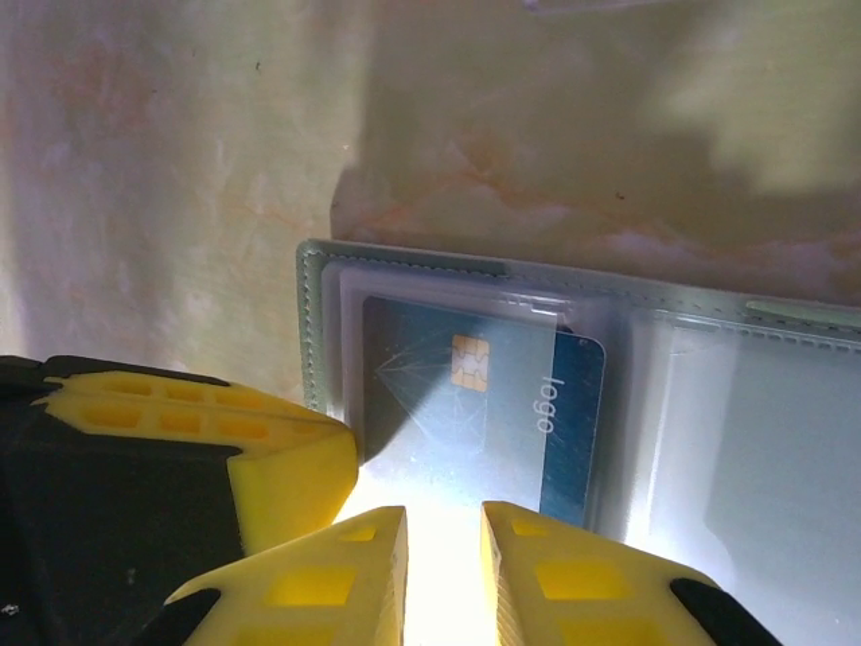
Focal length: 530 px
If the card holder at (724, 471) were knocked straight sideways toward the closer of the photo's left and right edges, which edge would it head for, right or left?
right
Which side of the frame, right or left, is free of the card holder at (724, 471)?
left
